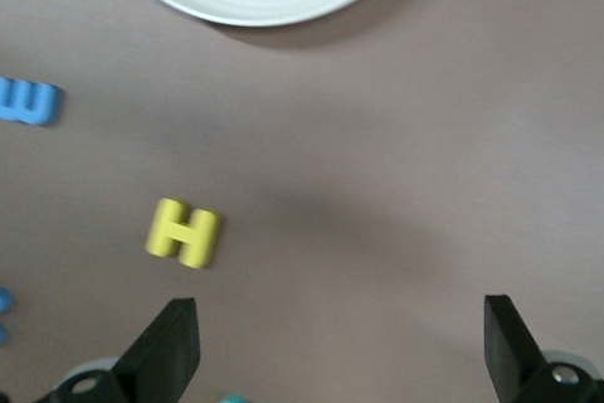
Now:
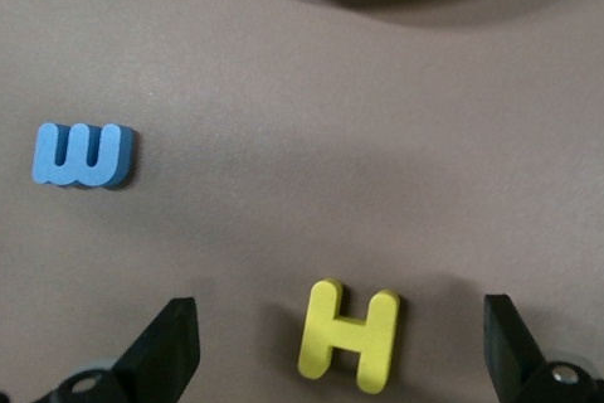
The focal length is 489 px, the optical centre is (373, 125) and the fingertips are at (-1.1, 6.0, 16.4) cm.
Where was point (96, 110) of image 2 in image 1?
[33, 71]
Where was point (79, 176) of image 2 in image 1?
[21, 116]
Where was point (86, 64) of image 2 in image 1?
[26, 39]
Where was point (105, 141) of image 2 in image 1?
[40, 95]
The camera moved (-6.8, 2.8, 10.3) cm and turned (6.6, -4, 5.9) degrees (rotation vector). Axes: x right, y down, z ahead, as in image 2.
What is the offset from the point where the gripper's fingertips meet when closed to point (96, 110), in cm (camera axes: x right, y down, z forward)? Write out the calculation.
Same point in image 1: (33, 71)
Lens distortion: small
Corrected for the turn = (33, 71) rotated by (-6.6, 4, -5.9) degrees = (81, 160)
Disparity in y = 160 − 110 = 50 px
Pixels from centre = 160 − 125 = 35 px
Depth = (focal length × move down − pixels from centre × move ahead) ÷ disparity = (489 × 2.8 − 35 × 10.3) ÷ 50 = (1369.2 − 360.5) ÷ 50 = 1008.7 ÷ 50 = 20.2 cm
Right of the camera ≈ -11.6 cm
Down from the camera ≈ -0.6 cm
Offset = (right, down, depth) − fingertips = (-11.6, -0.6, 20.2) − (-1.1, 6.0, 16.4) = (-10.5, -6.6, 3.8) cm
If I closed now, would that point be between the fingertips? no
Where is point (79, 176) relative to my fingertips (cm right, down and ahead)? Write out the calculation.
Same point in image 1: (21, 116)
Lens distortion: small
Corrected for the turn = (21, 116) rotated by (-6.6, 4, -5.9) degrees = (71, 205)
Disparity in y = 205 − 176 = 29 px
Pixels from centre = 205 − 125 = 80 px
Depth = (focal length × move down − pixels from centre × move ahead) ÷ disparity = (489 × 2.8 − 80 × 10.3) ÷ 29 = (1369.2 − 824) ÷ 29 = 545.2 ÷ 29 = 18.8 cm
Right of the camera = (x − centre x) × depth ÷ focal length = (79 − 373) × 18.8 ÷ 489 = -11.3 cm
Down from the camera = (y − centre y) × depth ÷ focal length = (176 − 125) × 18.8 ÷ 489 = 2.0 cm
Offset = (right, down, depth) − fingertips = (-11.3, 2.0, 18.8) − (-1.1, 6.0, 16.4) = (-10.2, -4.0, 2.4) cm
If I closed now, would that point be between the fingertips? no
